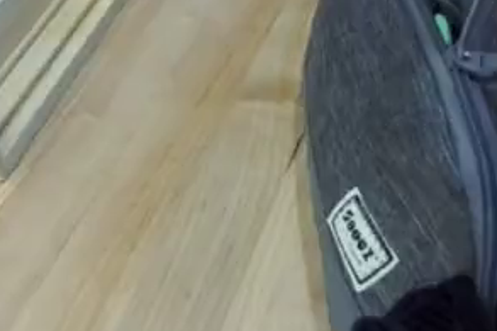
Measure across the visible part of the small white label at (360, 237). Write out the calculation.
True size ≈ 1.8 cm
Edges: (339, 250), (378, 228)
Size in the image = √((378 − 339)² + (250 − 228)²) = 45 px
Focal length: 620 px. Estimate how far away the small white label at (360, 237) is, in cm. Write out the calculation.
Distance from the camera = focal length × true size / size in the image = 620 × 1.8 / 45 = 24.8 cm
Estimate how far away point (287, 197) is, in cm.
30.9
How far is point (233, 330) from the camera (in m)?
0.266
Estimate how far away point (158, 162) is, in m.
0.328
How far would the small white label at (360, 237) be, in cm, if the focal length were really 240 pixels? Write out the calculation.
Distance from the camera = focal length × true size / size in the image = 240 × 1.8 / 45 = 9.6 cm
